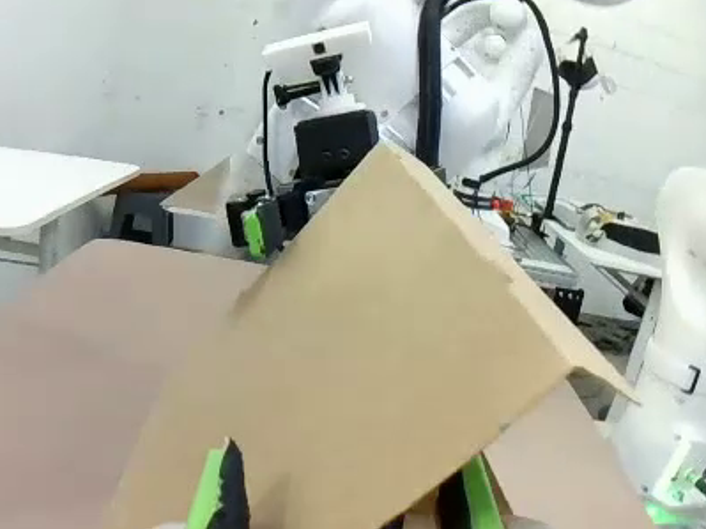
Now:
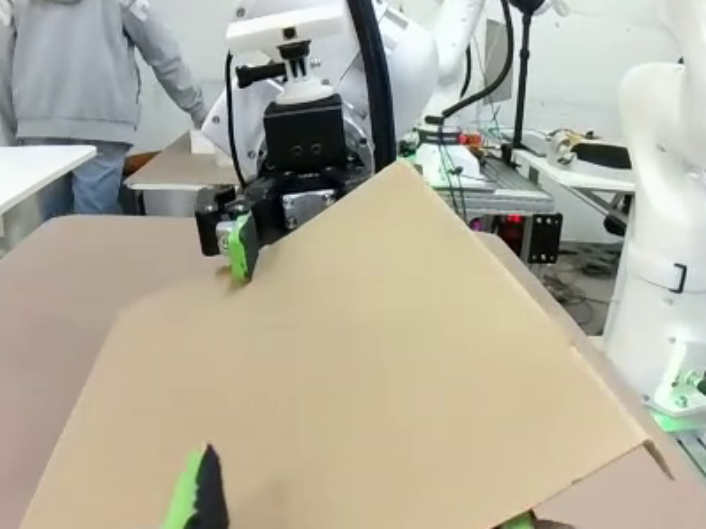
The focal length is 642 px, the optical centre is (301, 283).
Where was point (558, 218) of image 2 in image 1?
[579, 294]
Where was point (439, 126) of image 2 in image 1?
[475, 190]
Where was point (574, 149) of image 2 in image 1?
[603, 227]
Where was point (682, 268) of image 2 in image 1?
[695, 370]
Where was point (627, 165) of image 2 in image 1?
[654, 250]
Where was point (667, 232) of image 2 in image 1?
[687, 335]
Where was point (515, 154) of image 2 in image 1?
[545, 224]
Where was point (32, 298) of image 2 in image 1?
[73, 319]
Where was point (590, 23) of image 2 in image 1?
[634, 101]
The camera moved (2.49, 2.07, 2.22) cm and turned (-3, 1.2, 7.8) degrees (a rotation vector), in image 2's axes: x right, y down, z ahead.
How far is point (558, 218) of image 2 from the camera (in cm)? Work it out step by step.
Match in image 1: (579, 294)
Lens distortion: too large to triangulate
Estimated depth ≈ 171.7 cm
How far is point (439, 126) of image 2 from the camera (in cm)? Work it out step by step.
Match in image 1: (475, 190)
Lens distortion: small
Without the rotation = (475, 190) rotated by (3, -1.2, -7.8) degrees = (446, 134)
Disparity in y = 134 - 126 = 8 px, too small to triangulate
Estimated depth ≈ 174.9 cm
